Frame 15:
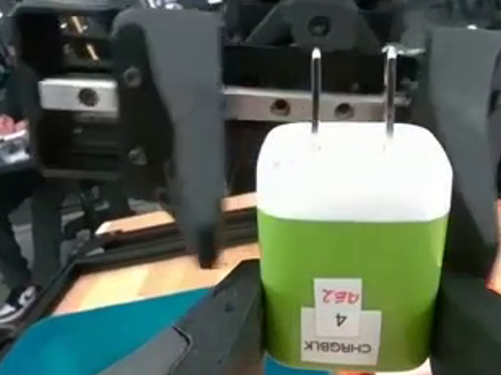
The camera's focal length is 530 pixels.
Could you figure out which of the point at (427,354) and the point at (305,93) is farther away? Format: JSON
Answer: {"answer": "point at (305,93)"}
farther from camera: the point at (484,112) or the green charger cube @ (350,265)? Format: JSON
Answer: {"answer": "point at (484,112)"}
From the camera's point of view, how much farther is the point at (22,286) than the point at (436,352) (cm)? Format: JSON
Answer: {"answer_cm": 228.7}
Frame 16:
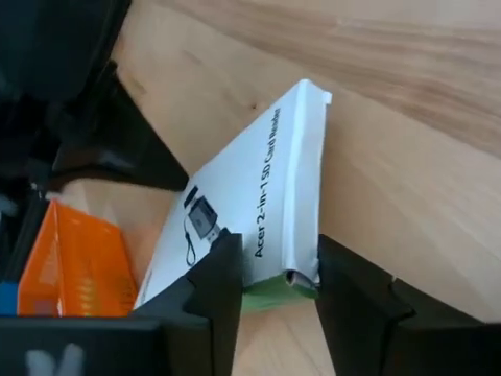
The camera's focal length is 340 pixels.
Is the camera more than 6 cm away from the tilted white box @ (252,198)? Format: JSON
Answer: {"answer": true}
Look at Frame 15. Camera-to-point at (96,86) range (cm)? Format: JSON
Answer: {"answer_cm": 17.0}
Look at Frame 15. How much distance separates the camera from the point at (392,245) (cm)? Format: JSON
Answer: {"answer_cm": 8.5}
